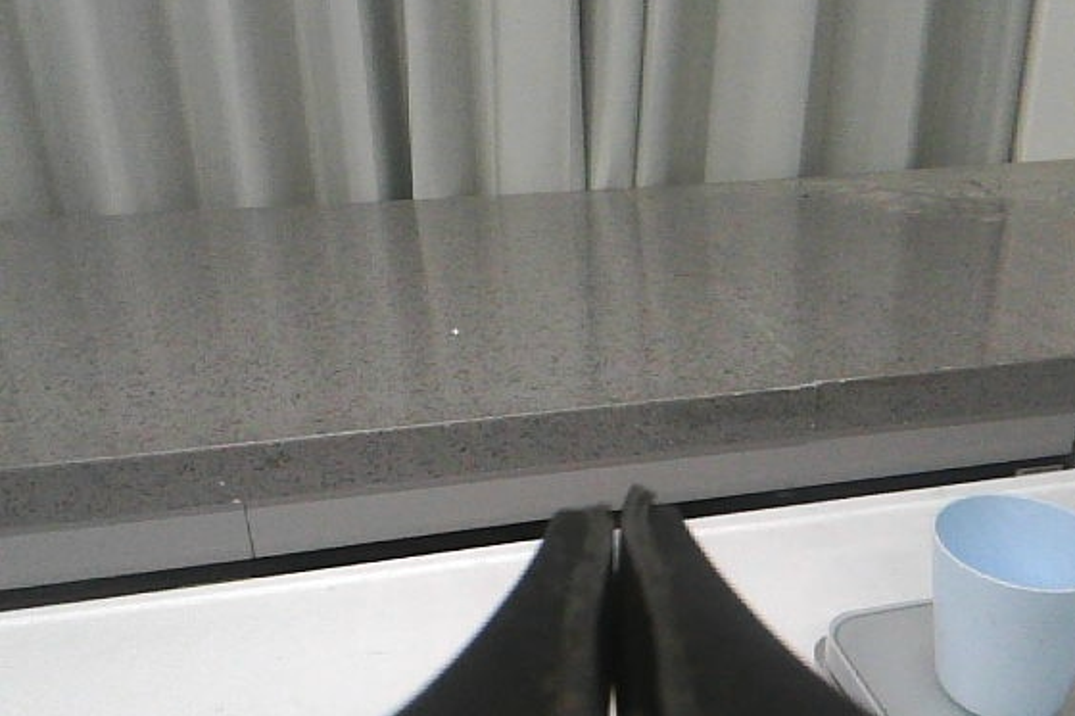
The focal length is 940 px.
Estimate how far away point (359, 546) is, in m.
0.619
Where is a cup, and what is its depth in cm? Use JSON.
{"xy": [1024, 567], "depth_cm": 44.8}
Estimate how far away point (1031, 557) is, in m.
0.446
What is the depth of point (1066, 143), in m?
1.303
